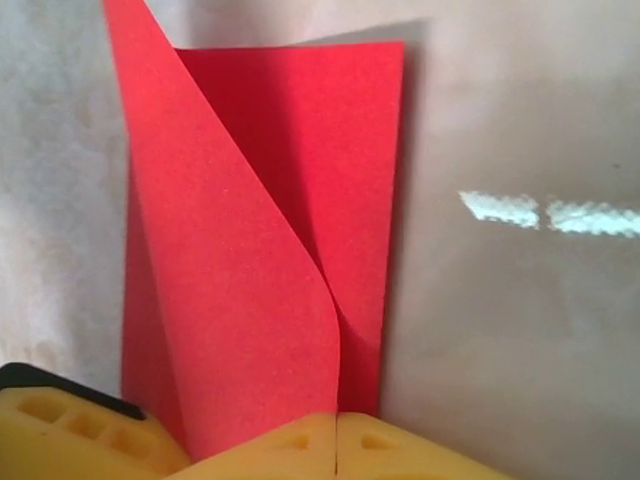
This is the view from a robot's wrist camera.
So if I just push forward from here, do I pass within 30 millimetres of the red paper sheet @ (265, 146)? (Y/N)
N
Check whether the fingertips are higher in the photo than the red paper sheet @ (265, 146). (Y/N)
N
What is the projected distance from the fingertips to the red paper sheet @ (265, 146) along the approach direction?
3.1 centimetres
